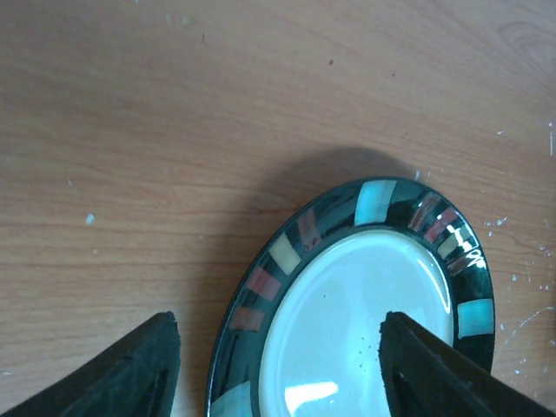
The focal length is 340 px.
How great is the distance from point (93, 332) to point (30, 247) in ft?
0.15

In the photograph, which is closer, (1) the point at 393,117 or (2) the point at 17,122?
(2) the point at 17,122

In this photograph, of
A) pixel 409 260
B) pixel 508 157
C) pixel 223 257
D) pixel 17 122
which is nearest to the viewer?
pixel 17 122

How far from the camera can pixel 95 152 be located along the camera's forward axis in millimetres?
150

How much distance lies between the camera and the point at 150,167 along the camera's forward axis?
16.1 cm

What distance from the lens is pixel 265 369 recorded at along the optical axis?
0.18 meters

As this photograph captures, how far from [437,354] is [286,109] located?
0.513ft

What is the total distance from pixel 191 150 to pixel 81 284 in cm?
7.9

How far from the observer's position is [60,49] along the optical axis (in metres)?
0.14

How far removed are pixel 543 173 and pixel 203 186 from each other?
345 millimetres

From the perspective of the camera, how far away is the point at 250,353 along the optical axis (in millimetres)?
167

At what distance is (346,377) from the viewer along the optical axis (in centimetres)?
21.0

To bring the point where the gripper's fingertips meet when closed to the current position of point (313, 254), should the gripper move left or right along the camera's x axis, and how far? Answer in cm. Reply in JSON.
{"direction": "right", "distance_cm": 1.9}

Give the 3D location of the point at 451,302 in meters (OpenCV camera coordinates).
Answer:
(0.128, 0.068, 0.246)

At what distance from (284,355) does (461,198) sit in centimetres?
19.3

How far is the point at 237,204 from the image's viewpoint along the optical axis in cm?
18.2

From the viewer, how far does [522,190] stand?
318 mm

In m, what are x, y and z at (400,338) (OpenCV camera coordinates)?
(0.029, 0.030, 0.079)

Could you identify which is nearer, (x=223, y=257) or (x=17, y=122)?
(x=17, y=122)

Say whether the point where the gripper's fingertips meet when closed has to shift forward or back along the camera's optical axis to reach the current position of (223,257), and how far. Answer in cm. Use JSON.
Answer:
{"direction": "forward", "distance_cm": 8.4}

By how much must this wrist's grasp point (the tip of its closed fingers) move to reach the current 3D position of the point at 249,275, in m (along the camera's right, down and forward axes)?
(-0.013, -0.005, 0.061)

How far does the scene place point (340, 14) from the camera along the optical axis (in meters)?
0.21

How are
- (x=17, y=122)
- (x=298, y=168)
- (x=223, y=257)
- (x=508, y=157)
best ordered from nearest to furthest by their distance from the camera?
(x=17, y=122), (x=223, y=257), (x=298, y=168), (x=508, y=157)

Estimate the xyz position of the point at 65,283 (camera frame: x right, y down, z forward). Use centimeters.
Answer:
(-9.1, 3.2, 14.5)

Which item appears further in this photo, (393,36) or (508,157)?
(508,157)

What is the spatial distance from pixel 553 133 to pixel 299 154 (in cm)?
30.9

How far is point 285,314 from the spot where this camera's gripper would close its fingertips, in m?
0.09
